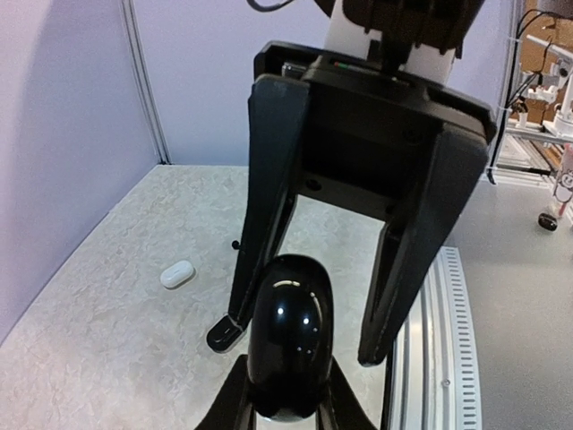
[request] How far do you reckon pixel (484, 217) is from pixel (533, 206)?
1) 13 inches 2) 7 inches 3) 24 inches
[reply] 2
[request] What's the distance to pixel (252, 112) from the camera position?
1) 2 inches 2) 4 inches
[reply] 2
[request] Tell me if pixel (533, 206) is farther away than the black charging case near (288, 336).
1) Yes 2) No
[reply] 1
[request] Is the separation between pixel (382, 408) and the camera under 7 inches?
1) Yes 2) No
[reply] 2
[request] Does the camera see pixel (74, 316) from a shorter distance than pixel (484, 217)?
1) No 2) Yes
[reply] 2
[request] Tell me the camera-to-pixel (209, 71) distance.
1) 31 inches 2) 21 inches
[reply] 1
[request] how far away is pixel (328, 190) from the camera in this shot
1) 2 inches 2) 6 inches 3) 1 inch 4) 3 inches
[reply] 2
